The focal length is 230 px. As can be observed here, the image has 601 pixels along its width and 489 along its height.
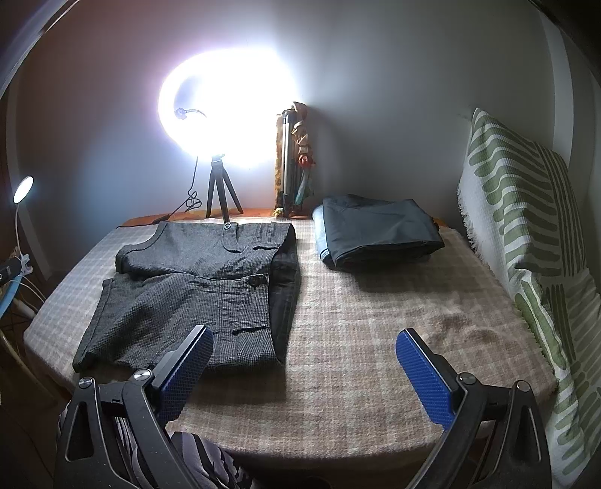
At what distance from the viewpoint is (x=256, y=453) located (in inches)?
7.22

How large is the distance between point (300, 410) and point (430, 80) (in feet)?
2.687

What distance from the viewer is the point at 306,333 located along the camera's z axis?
0.328 meters

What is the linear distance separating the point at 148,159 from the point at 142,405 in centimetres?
81.1

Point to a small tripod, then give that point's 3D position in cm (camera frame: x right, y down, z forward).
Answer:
(222,196), at (-22.0, -17.4, 58.7)

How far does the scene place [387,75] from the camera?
1.496 feet

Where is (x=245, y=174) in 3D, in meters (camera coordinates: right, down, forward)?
(-0.173, -0.255, 0.644)

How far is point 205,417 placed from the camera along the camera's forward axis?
0.213 m

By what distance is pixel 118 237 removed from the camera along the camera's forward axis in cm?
58.8

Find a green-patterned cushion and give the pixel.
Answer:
[526, 226]

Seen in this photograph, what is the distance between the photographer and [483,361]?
25.9 cm

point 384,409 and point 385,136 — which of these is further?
point 385,136

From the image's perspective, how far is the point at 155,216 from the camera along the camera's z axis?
2.290ft

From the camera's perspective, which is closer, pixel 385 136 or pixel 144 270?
pixel 144 270

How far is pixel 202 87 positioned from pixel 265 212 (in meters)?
0.429

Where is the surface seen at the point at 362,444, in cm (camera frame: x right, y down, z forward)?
(6.6, 20.5, 19.3)

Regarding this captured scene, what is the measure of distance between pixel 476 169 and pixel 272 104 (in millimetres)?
600

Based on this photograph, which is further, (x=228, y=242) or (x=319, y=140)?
(x=319, y=140)

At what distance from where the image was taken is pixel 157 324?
299mm
